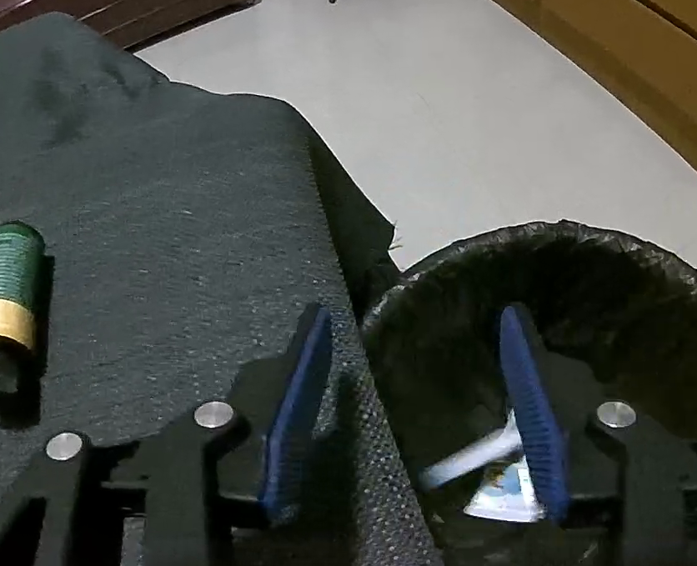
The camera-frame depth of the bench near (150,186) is 192 mm.
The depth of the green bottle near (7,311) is 142 mm.
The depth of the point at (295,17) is 1456 mm.
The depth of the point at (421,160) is 1039 mm.
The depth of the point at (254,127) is 208 mm.
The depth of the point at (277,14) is 1477 mm.
